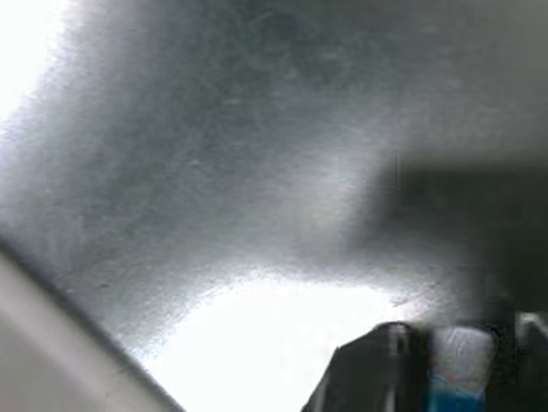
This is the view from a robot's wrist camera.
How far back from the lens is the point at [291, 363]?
It's about 103 millimetres away.
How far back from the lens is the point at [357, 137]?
It's about 105 millimetres away.
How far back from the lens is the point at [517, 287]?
It's about 98 millimetres away.
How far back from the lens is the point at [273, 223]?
It's about 105 millimetres away.
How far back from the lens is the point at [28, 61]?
It's about 114 millimetres away.
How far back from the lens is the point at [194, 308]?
It's about 106 millimetres away.
